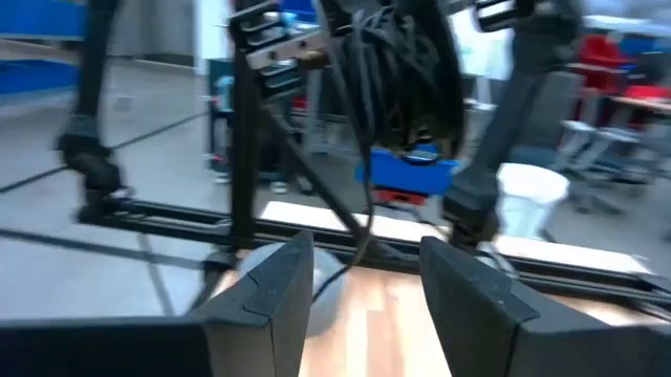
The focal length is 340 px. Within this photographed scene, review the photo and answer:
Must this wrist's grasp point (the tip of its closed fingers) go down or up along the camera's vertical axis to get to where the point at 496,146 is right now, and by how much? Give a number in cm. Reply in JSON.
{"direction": "up", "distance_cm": 8.3}

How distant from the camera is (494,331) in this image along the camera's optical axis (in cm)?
6.5

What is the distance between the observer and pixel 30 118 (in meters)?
3.27

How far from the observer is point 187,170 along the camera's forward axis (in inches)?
102.80

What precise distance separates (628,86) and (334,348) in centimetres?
446.8

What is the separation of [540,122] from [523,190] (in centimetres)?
136.6

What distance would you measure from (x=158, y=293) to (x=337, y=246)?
119.5cm

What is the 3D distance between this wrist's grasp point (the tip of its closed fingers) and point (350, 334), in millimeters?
344

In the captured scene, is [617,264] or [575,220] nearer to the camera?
[617,264]

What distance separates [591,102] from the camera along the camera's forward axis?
298.8 cm

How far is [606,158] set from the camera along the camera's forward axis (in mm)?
3027

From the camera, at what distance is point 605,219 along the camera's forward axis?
2.87 meters

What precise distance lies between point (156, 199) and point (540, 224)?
2219mm

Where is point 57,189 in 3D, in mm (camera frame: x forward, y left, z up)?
(2127, 1772, 10)

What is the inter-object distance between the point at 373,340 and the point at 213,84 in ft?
7.25

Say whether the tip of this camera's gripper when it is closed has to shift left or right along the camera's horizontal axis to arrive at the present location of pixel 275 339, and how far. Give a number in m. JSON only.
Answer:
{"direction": "left", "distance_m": 0.022}

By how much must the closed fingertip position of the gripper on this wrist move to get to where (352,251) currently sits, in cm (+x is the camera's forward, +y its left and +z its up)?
(44.4, -1.5, -8.1)

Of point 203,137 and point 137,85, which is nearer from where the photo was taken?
point 203,137

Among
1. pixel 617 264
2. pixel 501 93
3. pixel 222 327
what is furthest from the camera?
pixel 617 264

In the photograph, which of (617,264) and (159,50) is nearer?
(617,264)

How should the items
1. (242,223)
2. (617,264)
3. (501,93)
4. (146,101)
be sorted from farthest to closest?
(146,101), (617,264), (242,223), (501,93)

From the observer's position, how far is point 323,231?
58.7 cm

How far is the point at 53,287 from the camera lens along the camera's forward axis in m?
1.39

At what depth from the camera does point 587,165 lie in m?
2.96

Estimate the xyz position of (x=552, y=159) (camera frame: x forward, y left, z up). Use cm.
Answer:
(244.1, -155.7, 22.5)

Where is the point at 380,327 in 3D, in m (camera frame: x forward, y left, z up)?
(0.431, -0.055, -0.174)

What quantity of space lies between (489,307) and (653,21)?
5672 millimetres
